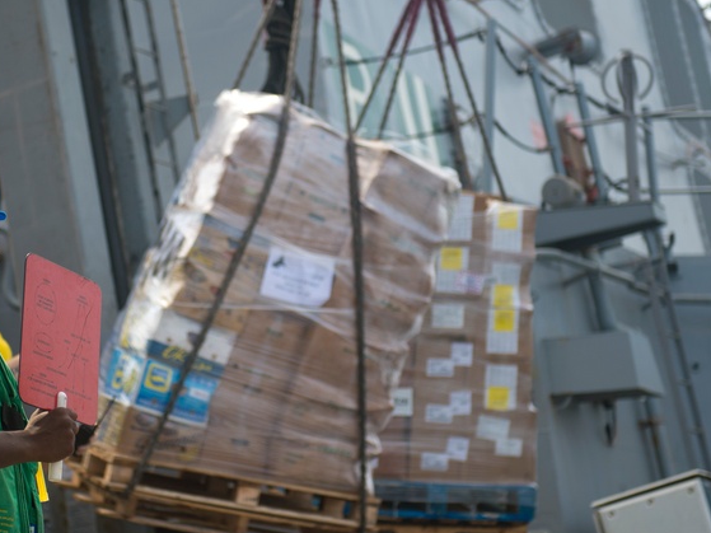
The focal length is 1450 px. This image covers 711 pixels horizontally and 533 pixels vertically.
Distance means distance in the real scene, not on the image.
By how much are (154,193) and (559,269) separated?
273 centimetres

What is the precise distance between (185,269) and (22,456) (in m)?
3.33

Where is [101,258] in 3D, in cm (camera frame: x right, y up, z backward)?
(-133, 4, -753)

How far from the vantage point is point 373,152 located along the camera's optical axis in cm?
634

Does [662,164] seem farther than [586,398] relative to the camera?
Yes

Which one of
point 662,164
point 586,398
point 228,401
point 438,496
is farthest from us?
point 662,164

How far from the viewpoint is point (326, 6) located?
945cm

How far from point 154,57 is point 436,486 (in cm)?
318

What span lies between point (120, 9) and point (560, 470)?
11.7ft

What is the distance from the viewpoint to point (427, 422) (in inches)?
284

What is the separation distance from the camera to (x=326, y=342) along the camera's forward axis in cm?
607

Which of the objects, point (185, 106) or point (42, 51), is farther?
point (185, 106)

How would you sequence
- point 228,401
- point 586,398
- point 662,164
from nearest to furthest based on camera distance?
1. point 228,401
2. point 586,398
3. point 662,164

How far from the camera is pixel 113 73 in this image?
791cm

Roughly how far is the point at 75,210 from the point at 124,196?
1.64 feet

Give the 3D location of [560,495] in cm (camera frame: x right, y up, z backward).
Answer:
(112, -126, -812)

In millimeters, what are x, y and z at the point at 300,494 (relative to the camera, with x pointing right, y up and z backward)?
(-225, -928, -5944)

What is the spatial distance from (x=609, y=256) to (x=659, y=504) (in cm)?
474

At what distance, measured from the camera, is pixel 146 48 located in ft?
31.4

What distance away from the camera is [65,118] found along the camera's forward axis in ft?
24.4

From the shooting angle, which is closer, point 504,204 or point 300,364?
point 300,364

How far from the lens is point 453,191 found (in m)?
6.43

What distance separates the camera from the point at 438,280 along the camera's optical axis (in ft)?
24.4
